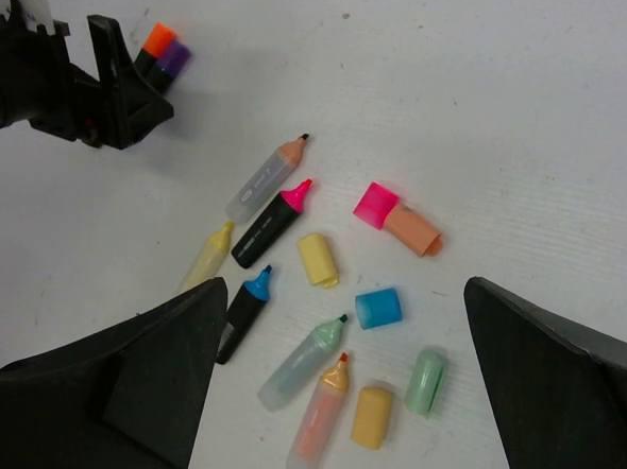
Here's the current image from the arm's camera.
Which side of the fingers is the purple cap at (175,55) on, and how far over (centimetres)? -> It comes to 17.6 centimetres left.
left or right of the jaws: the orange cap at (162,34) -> Left, that's it.
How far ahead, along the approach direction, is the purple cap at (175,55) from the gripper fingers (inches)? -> Still 12.6 inches.
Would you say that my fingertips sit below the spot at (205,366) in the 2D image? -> No.
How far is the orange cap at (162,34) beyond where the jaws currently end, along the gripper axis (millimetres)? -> Roughly 348 millimetres ahead of the tips.
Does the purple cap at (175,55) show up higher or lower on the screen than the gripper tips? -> The purple cap at (175,55) is higher in the photo.
